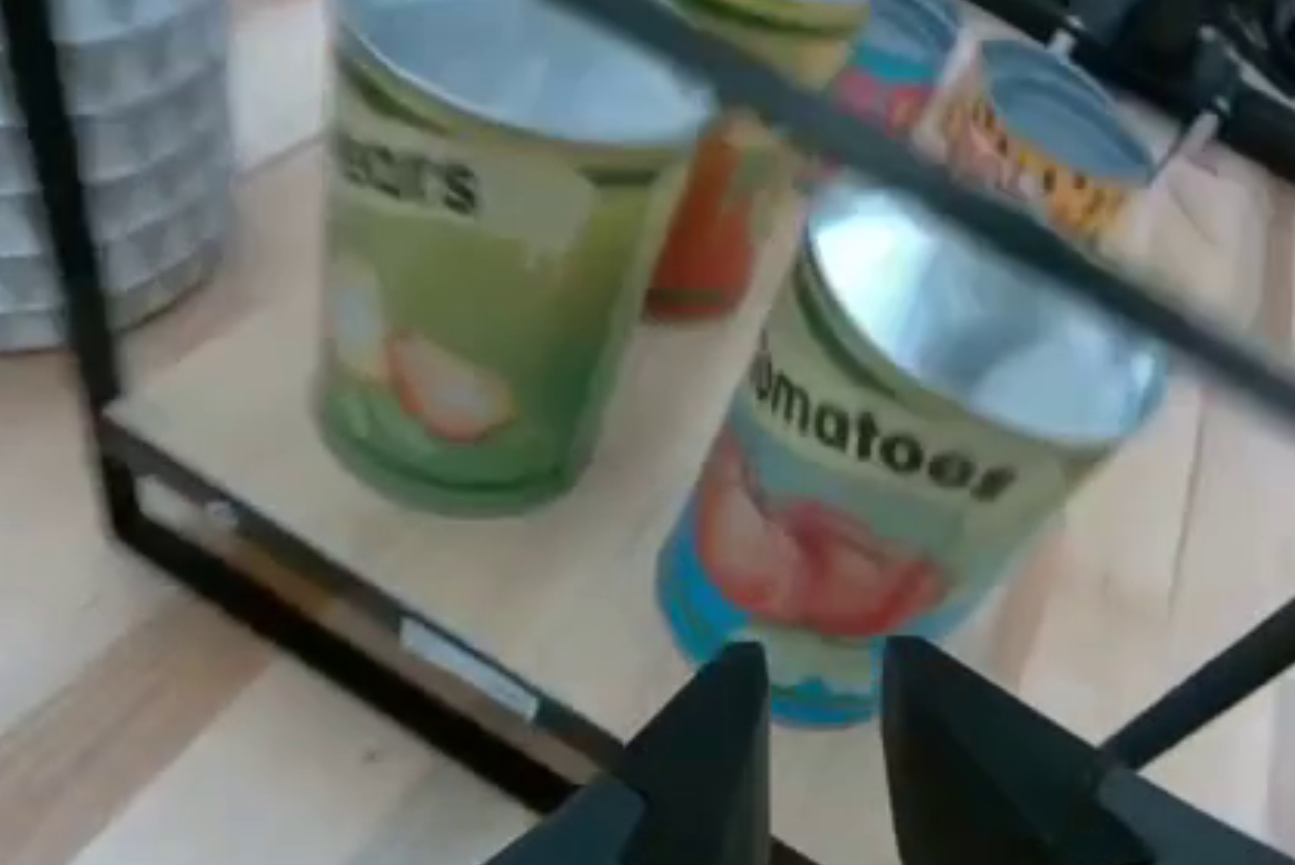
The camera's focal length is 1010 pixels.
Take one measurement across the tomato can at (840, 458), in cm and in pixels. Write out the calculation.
Actual span ≈ 5.8 cm
Endpoints: (733, 397), (1013, 557)
Apparent span = sqrt((1013 - 733)^2 + (557 - 397)^2) = 322 px
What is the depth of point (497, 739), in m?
0.228
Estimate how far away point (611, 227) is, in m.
0.177
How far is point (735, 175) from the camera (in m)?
0.255
